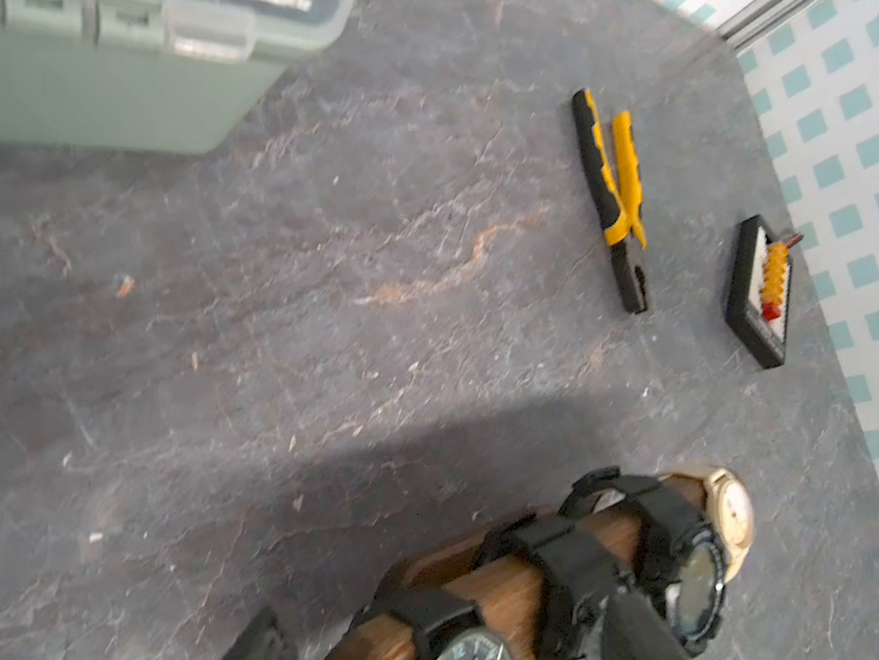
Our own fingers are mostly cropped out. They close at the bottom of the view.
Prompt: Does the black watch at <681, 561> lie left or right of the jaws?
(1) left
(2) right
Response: 2

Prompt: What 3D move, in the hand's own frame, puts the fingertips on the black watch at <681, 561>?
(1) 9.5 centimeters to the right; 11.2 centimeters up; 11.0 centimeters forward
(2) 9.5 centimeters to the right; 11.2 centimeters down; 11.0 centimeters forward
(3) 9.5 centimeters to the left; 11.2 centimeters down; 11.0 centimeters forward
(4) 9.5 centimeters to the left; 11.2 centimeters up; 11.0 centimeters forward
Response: 2

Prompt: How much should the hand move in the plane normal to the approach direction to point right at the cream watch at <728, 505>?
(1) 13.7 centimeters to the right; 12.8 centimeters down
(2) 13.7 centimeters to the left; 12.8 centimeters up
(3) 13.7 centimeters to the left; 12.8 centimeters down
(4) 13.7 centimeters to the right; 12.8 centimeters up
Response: 1

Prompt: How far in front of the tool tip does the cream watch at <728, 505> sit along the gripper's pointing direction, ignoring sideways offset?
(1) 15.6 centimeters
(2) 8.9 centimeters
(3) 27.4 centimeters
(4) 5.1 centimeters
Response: 1

